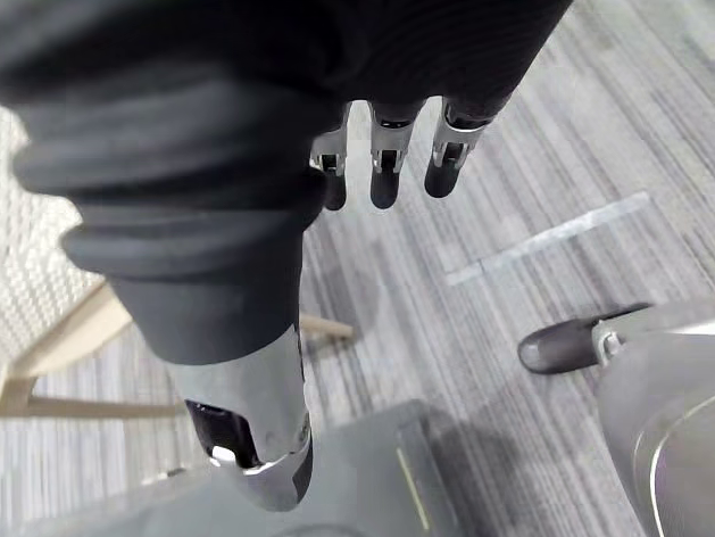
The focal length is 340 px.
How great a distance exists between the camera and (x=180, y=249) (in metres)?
0.05

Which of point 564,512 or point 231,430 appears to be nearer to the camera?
point 231,430

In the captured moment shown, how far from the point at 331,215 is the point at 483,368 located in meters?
0.43

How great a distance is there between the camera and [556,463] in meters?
0.48

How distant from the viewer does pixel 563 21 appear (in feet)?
2.10

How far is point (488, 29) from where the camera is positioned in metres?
0.06

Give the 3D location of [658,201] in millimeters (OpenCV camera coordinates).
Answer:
(438, -97, 512)

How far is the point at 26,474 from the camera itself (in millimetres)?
1071

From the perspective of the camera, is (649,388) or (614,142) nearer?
(649,388)

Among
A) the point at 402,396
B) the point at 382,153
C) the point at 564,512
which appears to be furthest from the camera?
the point at 402,396

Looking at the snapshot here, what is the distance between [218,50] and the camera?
0.04 metres

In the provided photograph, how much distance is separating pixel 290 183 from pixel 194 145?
14 millimetres

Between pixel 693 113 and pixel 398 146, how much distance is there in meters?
0.65

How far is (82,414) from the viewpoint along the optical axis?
551mm

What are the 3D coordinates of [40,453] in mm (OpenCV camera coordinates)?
(-1044, 608, 1058)

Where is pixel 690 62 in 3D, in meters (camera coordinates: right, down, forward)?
(0.521, -0.323, 0.544)

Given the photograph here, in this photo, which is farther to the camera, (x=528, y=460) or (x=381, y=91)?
(x=528, y=460)

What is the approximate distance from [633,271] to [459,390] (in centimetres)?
30.5

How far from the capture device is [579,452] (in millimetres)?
469

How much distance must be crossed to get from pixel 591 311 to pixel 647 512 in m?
0.40

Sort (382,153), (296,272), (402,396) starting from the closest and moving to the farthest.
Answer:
(296,272) < (382,153) < (402,396)

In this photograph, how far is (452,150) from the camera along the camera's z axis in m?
0.14

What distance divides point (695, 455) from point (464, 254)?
0.47 meters
